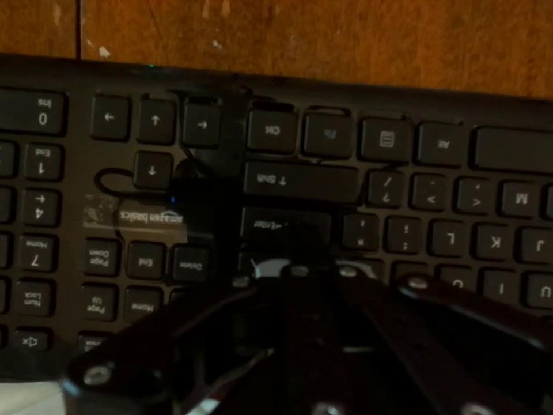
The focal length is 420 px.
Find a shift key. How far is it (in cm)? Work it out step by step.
Location: (325, 183)
Endpoints: (245, 177), (358, 186)
Size in the image = √((358 − 245)² + (186 − 177)²) = 113 px
Physical size ≈ 4.7 cm
Distance = focal length × physical size / size in the image = 420 × 4.7 / 113 = 17.5 cm
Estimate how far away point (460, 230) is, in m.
0.18
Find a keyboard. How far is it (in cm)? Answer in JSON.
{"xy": [82, 186], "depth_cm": 17.7}
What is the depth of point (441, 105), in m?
0.18
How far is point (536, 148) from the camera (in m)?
0.18
